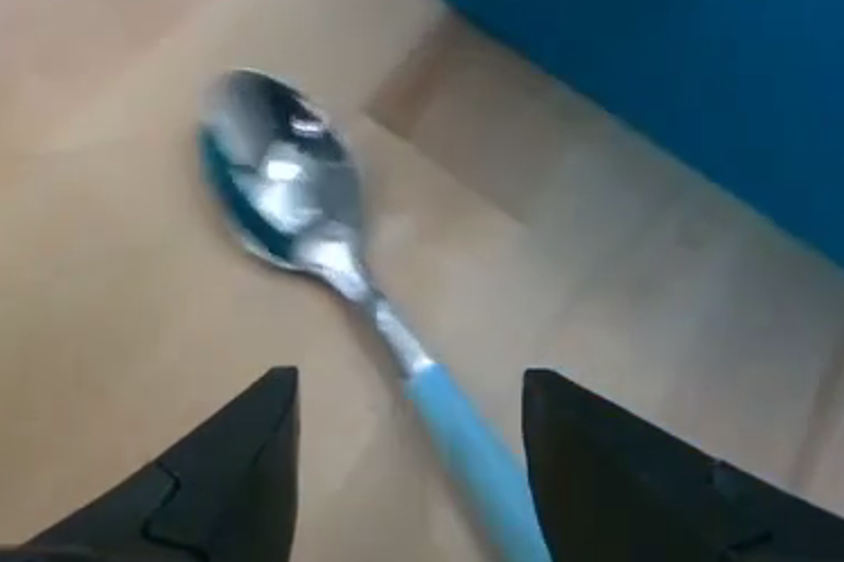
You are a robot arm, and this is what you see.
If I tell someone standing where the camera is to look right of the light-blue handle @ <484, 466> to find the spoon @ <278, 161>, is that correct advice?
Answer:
No
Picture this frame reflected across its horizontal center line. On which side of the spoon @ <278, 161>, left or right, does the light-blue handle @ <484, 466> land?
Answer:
Right
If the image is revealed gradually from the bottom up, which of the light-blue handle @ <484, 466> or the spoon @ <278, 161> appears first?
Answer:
The light-blue handle
